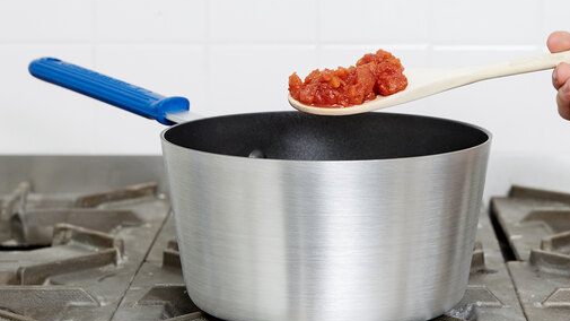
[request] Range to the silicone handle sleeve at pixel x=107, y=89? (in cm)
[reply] 109.7
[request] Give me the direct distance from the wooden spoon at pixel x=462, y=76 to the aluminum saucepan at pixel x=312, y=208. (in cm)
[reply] 20.1
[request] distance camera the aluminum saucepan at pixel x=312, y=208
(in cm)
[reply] 88.4
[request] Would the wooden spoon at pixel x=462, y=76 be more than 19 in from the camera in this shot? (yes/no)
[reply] yes
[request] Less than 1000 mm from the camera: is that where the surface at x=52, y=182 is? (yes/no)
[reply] no
